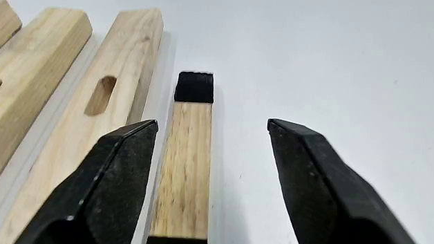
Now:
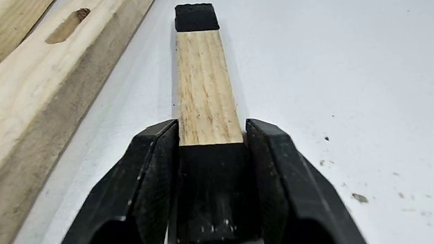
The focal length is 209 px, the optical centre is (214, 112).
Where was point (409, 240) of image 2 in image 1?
out of view
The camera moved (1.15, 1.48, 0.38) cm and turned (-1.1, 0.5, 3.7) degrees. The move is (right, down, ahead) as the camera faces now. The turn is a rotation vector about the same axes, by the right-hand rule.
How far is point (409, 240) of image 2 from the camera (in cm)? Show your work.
Same point in image 1: out of view, so can't triangulate
Depth ≈ 7.8 cm
